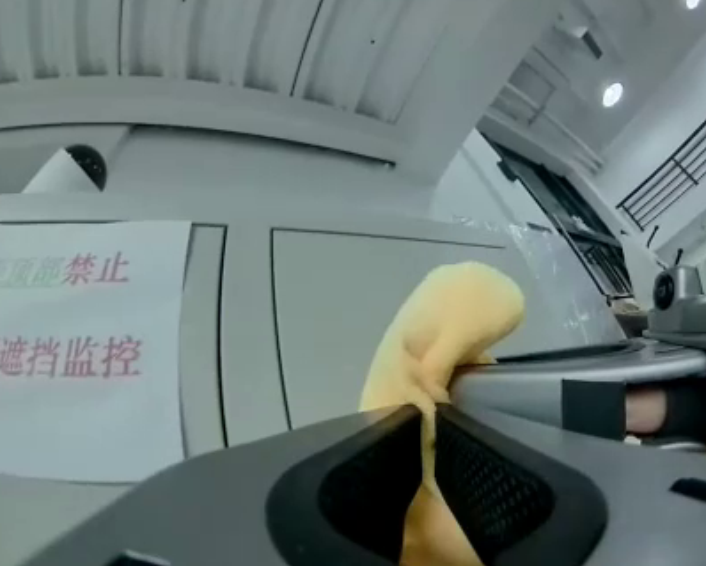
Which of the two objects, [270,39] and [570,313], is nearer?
[570,313]

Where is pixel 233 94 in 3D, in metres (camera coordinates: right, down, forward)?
(-0.505, -0.713, 0.923)

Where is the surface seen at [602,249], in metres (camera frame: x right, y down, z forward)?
(3.349, -0.450, 2.633)

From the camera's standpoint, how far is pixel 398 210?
3.391ft

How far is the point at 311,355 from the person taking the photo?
0.16 metres

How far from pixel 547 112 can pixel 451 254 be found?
5198 millimetres

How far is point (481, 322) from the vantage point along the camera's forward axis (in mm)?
102

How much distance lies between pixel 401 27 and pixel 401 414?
1.30 meters

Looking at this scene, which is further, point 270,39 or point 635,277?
point 270,39

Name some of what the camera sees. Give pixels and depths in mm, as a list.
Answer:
- cloth [446, 341]: 106 mm

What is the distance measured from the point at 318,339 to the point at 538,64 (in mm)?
4984

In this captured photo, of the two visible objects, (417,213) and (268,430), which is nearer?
(268,430)

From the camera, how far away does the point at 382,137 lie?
1.10 meters

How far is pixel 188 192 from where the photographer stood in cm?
78.4

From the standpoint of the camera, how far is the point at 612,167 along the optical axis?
3.75 metres

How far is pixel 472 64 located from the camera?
2.491 feet

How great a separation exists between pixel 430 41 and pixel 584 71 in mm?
4592

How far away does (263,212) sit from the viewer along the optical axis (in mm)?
206
